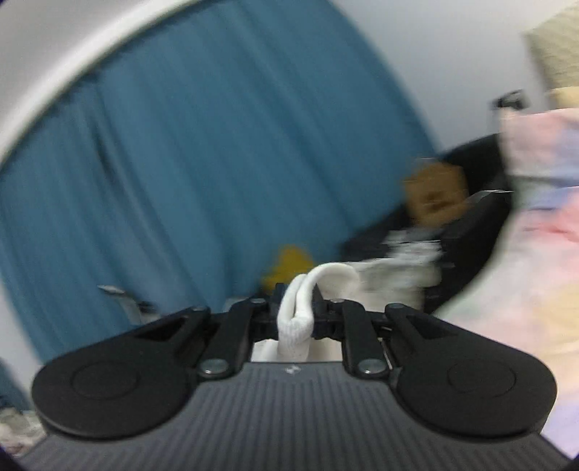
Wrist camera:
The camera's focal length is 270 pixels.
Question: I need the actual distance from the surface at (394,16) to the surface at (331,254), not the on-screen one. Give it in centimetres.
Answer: The distance is about 142.3 cm.

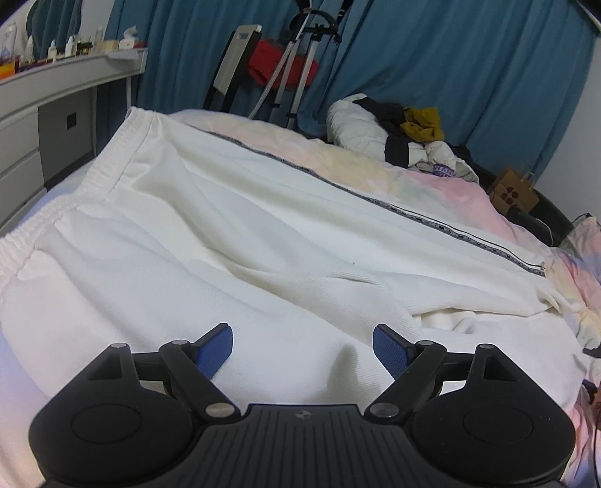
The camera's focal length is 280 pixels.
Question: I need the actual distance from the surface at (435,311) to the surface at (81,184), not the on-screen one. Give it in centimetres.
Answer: The distance is about 41.7 cm.

